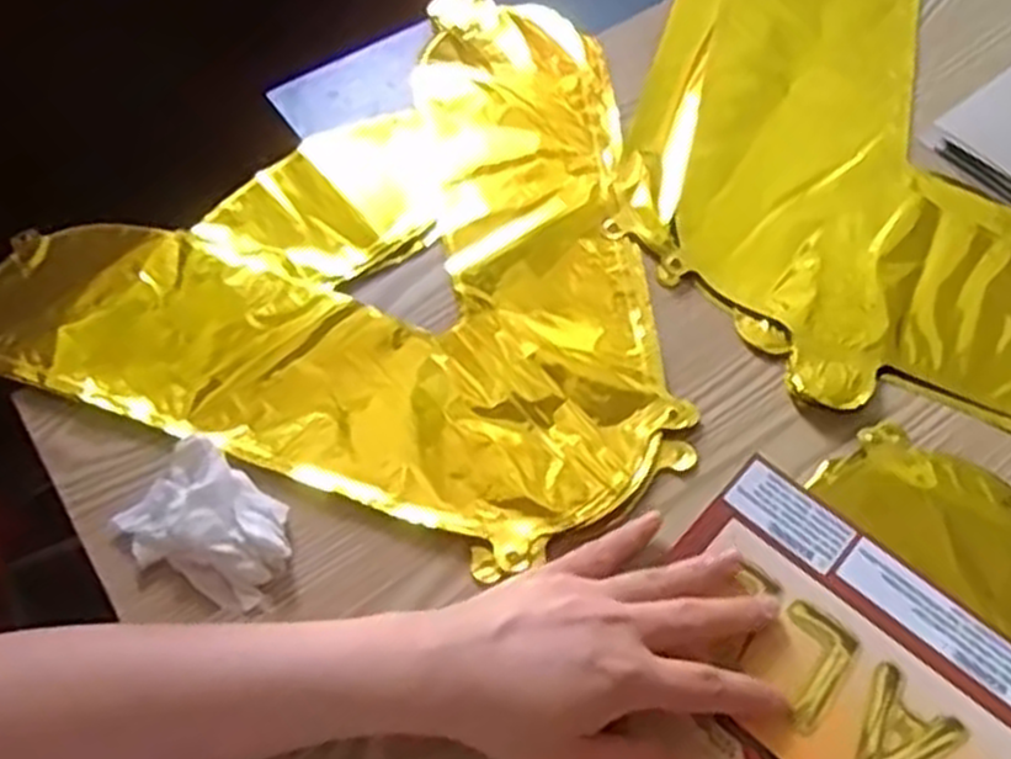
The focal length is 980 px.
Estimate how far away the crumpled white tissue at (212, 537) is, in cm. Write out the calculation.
Opposite edges: (138, 500), (265, 607)
Real size ≈ 7.5 cm
Size in the image = √((265 − 138)² + (607 − 500)²) = 166 px
Distance = focal length × real size ÷ size in the image = 980 × 7.5 ÷ 166 = 44.3 cm
